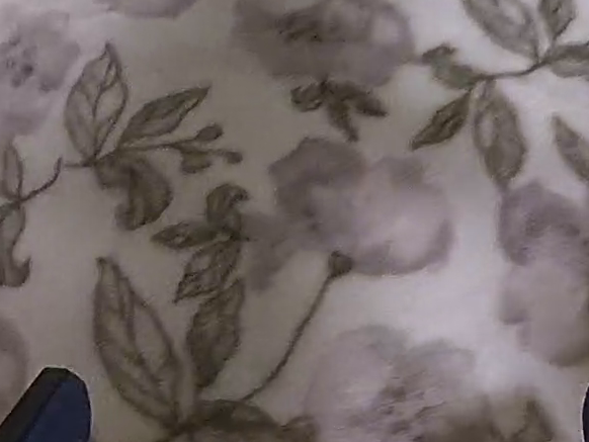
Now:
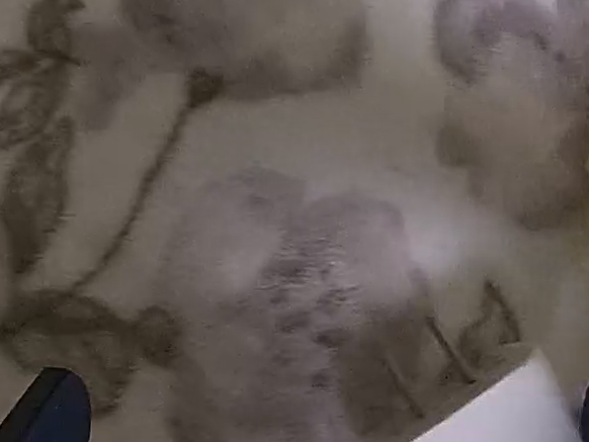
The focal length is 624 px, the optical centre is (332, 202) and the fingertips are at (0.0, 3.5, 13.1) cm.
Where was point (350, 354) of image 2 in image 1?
out of view
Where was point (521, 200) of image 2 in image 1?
[554, 347]
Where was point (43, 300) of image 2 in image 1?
[219, 407]
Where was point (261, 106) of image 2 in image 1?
[379, 280]
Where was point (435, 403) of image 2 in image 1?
out of view
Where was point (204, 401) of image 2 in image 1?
out of view
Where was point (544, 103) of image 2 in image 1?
[573, 277]
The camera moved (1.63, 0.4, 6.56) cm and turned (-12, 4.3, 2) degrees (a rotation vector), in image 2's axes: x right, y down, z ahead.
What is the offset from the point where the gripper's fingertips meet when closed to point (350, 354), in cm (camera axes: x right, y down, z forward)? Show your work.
Same point in image 1: out of view, so can't triangulate
Estimated depth ≈ 13.1 cm
Right of the camera = (x − centre x) × depth / focal length = (350 − 332) × 13.1 / 624 = 0.4 cm
Down from the camera = (y − centre y) × depth / focal length = (354 − 202) × 13.1 / 624 = 3.2 cm
Offset = (right, down, depth) − fingertips = (0.4, 3.2, 13.1) − (0.0, 3.5, 13.1) = (0.4, -0.3, 0.0) cm
Would closing now pinch that exact spot? yes
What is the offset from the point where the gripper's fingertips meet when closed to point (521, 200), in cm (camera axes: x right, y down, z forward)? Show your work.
Same point in image 1: (554, 347)
Lens distortion: too large to triangulate
Estimated depth ≈ 14.1 cm
Right of the camera = (x − centre x) × depth / focal length = (521 − 332) × 14.1 / 624 = 4.3 cm
Down from the camera = (y − centre y) × depth / focal length = (200 − 202) × 14.1 / 624 = 0.0 cm
Offset = (right, down, depth) − fingertips = (4.3, 0.0, 14.1) − (0.0, 3.5, 13.1) = (4.3, -3.5, 1.0) cm
Would closing now pinch that exact spot? no
